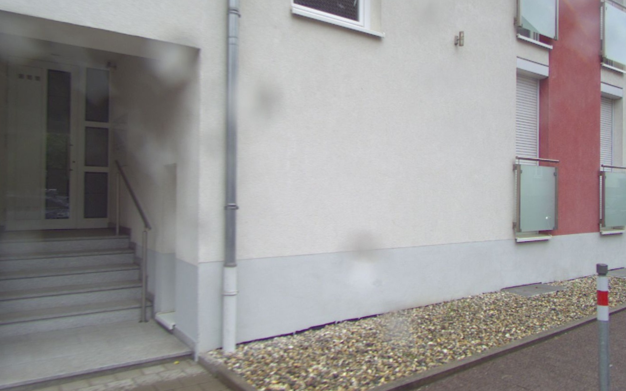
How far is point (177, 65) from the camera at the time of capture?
15.3 ft

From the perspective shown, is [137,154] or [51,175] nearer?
[137,154]

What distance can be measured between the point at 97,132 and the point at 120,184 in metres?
1.55

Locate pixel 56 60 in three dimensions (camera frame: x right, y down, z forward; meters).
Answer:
(-3.73, -1.89, 6.78)

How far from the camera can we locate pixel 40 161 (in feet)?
21.8

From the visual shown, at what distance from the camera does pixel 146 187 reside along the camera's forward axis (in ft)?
18.2

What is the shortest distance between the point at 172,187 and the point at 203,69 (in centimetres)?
132

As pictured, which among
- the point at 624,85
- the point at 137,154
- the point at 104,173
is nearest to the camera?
the point at 137,154

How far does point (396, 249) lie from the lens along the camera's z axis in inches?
218

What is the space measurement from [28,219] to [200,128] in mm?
3979

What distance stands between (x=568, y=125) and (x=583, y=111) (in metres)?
0.60

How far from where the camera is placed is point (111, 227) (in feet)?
23.0

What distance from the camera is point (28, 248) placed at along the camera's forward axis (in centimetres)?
548

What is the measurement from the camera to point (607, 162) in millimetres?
8204

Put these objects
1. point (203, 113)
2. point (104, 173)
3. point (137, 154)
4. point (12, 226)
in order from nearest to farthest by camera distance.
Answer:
point (203, 113) < point (137, 154) < point (12, 226) < point (104, 173)

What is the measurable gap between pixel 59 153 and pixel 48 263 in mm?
2091

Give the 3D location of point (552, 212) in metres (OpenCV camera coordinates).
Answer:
(3.65, 0.25, 7.31)

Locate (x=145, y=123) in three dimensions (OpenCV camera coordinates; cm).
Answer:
(-201, -83, 562)

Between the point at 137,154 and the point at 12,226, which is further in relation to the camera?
the point at 12,226

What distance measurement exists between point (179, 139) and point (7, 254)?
247 centimetres

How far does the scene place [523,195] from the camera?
6.82 metres

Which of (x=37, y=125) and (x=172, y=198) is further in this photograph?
(x=37, y=125)

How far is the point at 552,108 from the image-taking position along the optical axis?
7404mm
